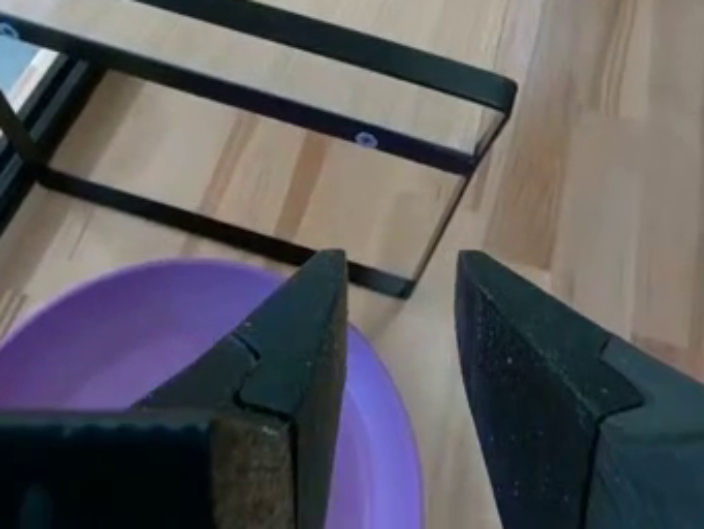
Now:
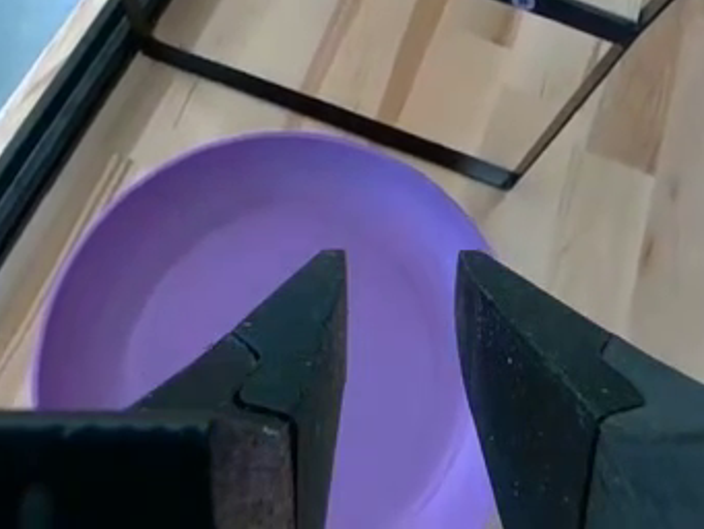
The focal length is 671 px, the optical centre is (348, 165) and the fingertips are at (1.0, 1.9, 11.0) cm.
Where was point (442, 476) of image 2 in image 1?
out of view
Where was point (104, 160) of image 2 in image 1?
out of view
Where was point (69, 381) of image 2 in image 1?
out of view
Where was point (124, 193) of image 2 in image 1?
[18, 328]
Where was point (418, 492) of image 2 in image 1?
out of view
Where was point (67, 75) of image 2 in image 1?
out of view
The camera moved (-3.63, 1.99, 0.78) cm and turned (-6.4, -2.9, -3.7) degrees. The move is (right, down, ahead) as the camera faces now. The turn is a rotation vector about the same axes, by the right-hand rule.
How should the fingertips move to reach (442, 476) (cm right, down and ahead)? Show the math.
Same point in image 1: out of view, so can't triangulate
Estimated depth ≈ 26.6 cm
Right of the camera = (x - centre x) × depth / focal length = (442 - 348) × 26.6 / 671 = 3.7 cm
Down from the camera = (y - centre y) × depth / focal length = (476 - 165) × 26.6 / 671 = 12.3 cm
Offset = (right, down, depth) - fingertips = (3.7, 12.3, 26.6) - (1.0, 1.9, 11.0) = (2.7, 10.4, 15.6) cm
Between the fingers? no
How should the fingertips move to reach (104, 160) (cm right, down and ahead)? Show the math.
Same point in image 1: out of view, so can't triangulate
Estimated depth ≈ 32.7 cm
Right of the camera = (x - centre x) × depth / focal length = (104 - 348) × 32.7 / 671 = -11.9 cm
Down from the camera = (y - centre y) × depth / focal length = (160 - 165) × 32.7 / 671 = -0.2 cm
Offset = (right, down, depth) - fingertips = (-11.9, -0.2, 32.7) - (1.0, 1.9, 11.0) = (-12.9, -2.1, 21.7) cm
Between the fingers? no
